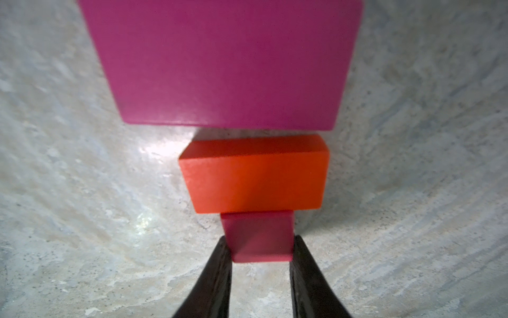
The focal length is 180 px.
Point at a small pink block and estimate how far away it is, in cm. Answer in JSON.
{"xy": [257, 231], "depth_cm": 7.9}
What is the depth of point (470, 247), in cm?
11.0
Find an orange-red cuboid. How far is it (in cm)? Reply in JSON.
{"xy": [255, 178], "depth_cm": 6.7}
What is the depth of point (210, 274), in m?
0.068
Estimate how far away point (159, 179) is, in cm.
8.0
